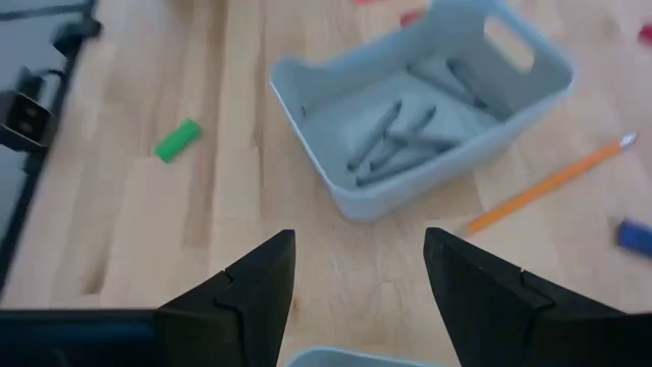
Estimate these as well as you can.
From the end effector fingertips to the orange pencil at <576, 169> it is 26.2 cm.
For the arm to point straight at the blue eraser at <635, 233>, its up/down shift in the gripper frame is 6.7 cm down.
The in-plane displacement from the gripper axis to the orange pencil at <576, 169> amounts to 20.0 cm right and 2.9 cm down.
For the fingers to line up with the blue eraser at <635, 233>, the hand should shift 22.5 cm right.
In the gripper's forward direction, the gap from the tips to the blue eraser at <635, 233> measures 12.4 cm.
